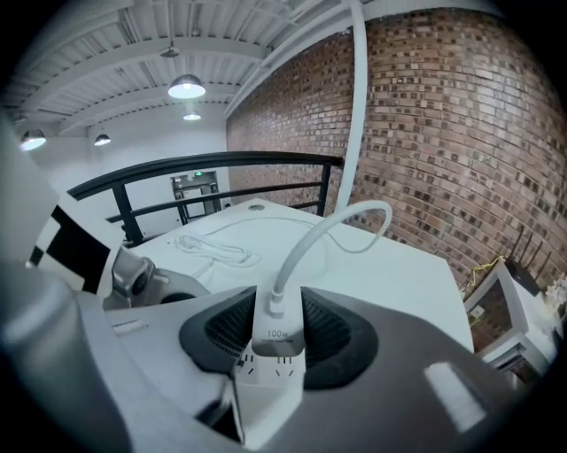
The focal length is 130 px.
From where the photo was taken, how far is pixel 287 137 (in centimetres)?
161.6

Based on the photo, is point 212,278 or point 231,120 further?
point 231,120

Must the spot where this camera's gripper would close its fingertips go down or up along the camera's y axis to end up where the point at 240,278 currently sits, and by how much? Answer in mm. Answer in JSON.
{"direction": "down", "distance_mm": 54}

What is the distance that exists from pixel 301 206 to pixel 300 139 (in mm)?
942

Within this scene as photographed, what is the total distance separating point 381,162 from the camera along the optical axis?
2.622ft

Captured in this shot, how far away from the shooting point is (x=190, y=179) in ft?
15.008

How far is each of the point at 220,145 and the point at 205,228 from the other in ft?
18.085

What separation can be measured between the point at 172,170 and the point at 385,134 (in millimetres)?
1336

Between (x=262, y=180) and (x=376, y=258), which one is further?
(x=262, y=180)

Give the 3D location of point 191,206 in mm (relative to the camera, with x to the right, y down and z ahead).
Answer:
(-2941, -548, 3862)

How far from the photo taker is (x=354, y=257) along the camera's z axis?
29.6 centimetres

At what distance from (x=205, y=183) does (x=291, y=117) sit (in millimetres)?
4874

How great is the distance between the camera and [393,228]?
0.830m

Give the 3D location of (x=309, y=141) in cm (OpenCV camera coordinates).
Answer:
(31.0, -91.8, 133.1)

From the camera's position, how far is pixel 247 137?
2.754 metres

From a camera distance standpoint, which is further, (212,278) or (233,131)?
(233,131)

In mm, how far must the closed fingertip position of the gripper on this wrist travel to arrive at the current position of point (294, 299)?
128

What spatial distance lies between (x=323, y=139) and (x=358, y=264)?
1321mm

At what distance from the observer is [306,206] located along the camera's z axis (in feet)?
3.575

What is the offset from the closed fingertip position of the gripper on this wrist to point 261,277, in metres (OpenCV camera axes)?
(-0.032, 0.053, 0.141)

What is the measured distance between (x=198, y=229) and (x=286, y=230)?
27.9cm

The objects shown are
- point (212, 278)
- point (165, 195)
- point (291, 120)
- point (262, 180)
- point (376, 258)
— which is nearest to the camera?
point (212, 278)

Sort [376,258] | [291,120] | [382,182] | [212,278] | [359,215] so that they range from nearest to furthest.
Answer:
[212,278]
[376,258]
[382,182]
[359,215]
[291,120]

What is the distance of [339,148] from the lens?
106.6 centimetres

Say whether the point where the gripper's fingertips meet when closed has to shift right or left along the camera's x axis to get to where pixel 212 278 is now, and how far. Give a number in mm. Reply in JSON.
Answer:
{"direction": "left", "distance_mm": 130}

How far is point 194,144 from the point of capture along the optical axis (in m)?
3.905

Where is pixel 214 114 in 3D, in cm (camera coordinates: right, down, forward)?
(-245.9, -400.6, 378.0)
